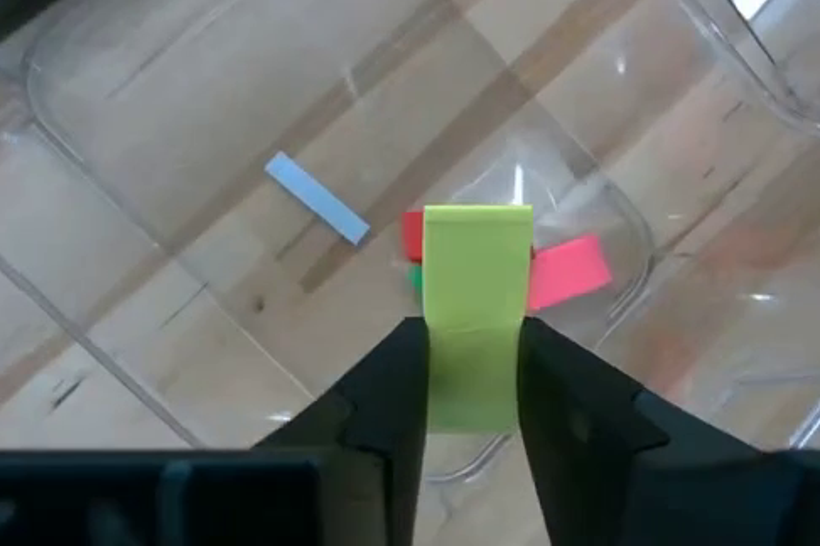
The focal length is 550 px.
Distance, please: fingertips to the yellow-green eraser located at (474, 307). Use a full sentence.
Distance from the claw tips to the yellow-green eraser located at (474, 307) is estimated at 1.5 centimetres.
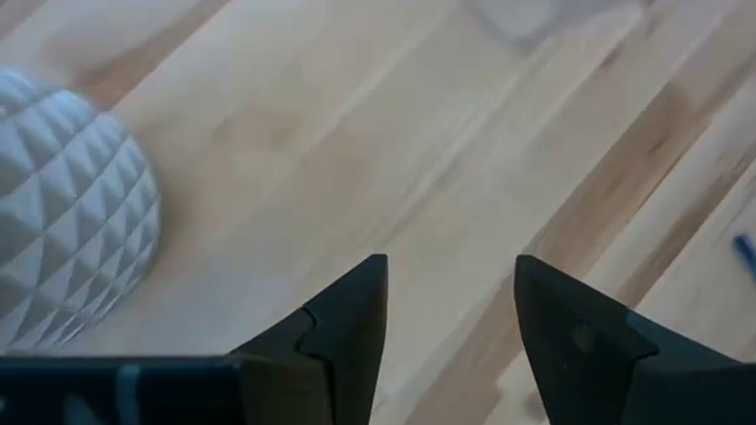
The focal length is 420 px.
Distance, please: fingertips to the white patterned plant pot located at (59, 226). Use a full sentence.
Distance from the claw tips to the white patterned plant pot located at (59, 226) is estimated at 12.6 centimetres.
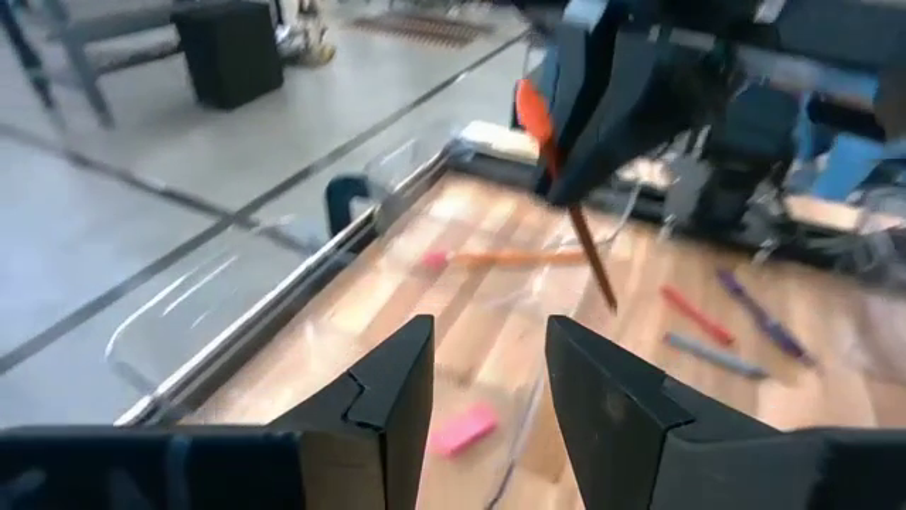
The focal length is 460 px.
Distance, please: fingertips to the pink eraser located at (463, 427). Use a full sentence.
Distance from the claw tips to the pink eraser located at (463, 427) is estimated at 26.2 centimetres.
